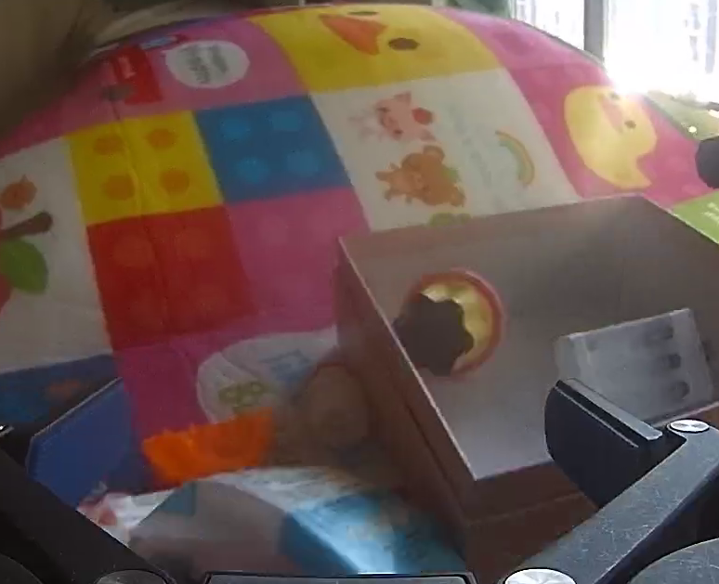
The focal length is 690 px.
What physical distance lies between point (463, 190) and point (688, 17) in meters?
2.216

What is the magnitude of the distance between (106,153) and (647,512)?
0.465 m

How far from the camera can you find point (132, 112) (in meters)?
0.502

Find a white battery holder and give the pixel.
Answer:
(639, 357)

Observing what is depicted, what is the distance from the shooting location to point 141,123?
0.495 metres

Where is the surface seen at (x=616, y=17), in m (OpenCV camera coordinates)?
(1.081, -1.115, 2.586)

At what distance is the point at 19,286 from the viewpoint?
0.395 meters

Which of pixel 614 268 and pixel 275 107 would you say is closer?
pixel 614 268

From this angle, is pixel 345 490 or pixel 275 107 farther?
pixel 275 107

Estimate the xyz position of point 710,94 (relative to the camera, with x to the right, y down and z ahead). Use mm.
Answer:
(1288, -688, 2233)

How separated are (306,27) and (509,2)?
1044 mm

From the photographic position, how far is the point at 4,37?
3.216 ft

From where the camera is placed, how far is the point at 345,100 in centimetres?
55.7

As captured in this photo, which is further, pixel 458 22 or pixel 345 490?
pixel 458 22

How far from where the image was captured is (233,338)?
0.410m

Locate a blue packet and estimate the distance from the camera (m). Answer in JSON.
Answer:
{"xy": [333, 525], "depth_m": 0.201}

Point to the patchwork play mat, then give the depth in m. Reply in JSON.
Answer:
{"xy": [240, 181], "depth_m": 0.488}

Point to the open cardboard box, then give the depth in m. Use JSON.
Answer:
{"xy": [611, 255], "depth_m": 0.414}

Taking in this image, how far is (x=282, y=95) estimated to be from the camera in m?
0.546

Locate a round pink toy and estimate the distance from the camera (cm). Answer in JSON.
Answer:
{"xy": [449, 311], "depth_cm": 35.5}

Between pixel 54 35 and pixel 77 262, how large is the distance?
0.787 m

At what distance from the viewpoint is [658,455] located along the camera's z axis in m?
0.102
